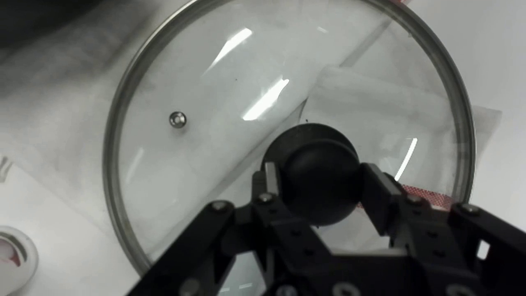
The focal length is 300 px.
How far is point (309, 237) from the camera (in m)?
0.095
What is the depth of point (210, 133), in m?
0.205
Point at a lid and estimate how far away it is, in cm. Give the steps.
Position in the image: (251, 67)
Edge pixels: (104, 151), (457, 72)
Span in pixels = sqrt((457 - 104)^2 + (151 - 72)^2) = 362 px
Physical span ≈ 24.3 cm
Distance = focal length * physical span / span in pixels = 300 * 24.3 / 362 = 20.1 cm
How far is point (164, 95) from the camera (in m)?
0.196
